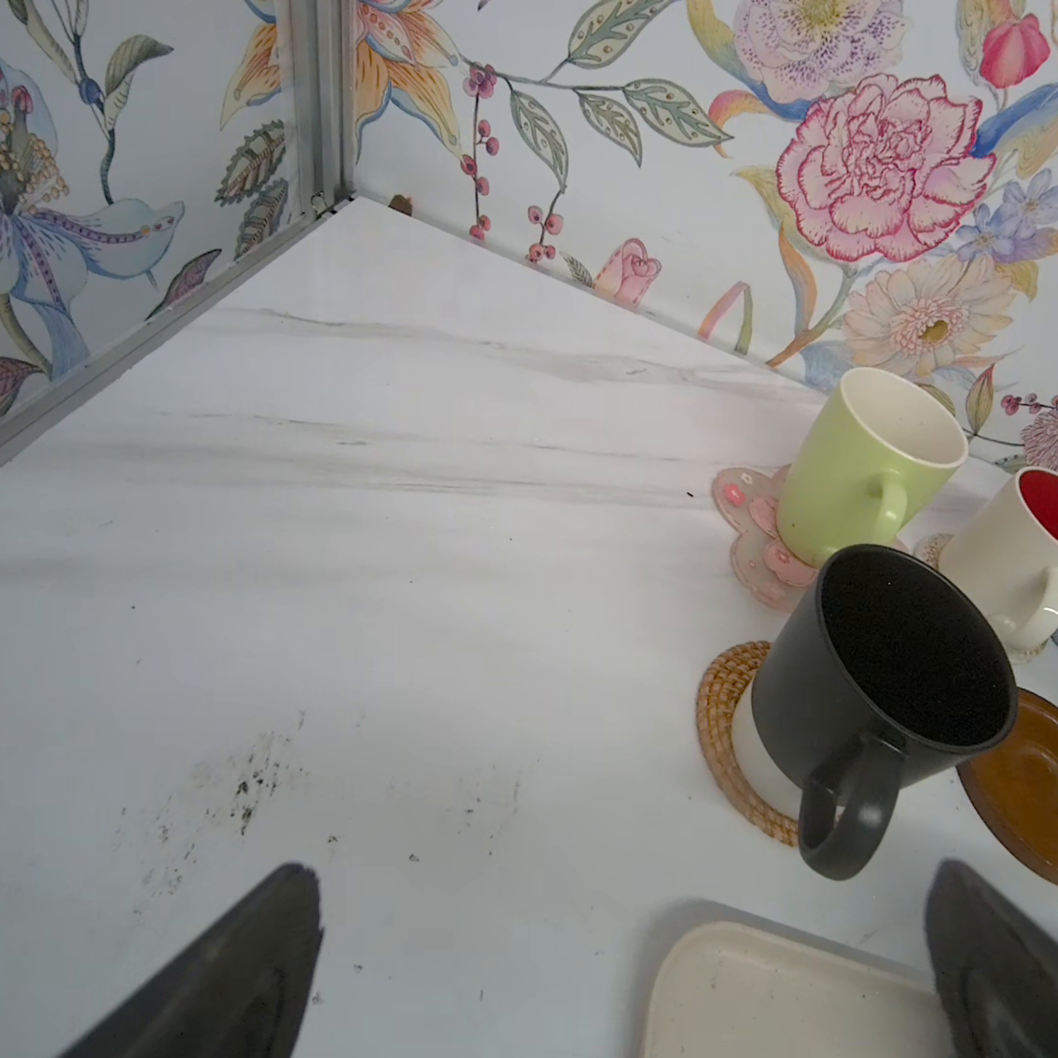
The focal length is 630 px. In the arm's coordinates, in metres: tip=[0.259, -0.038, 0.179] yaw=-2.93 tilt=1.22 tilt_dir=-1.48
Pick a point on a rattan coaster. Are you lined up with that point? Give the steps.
Rattan coaster: pixel (766, 818)
Where the gripper would land if it went straight down: (472, 1051)
Offset right in the image ≈ 0.124 m
Offset up in the image ≈ 0.084 m
Image right, in the arm's axes = (cos(yaw), sin(yaw)) = (cos(-2.93), sin(-2.93)) = (-0.978, -0.210)
Image up, in the arm's axes = (-sin(yaw), cos(yaw)) = (0.210, -0.978)
Move = offset right × image right + offset up × image up = 0.124 × (-0.978, -0.210) + 0.084 × (0.210, -0.978) = (-0.104, -0.108) m
New position = tip + move = (0.259, -0.038) + (-0.104, -0.108) = (0.155, -0.146) m
Length of the move = √((-0.104)² + (-0.108)²) = 0.150 m
Lined up (within 0.02 m)? 0.150 ≥ 0.02, so no
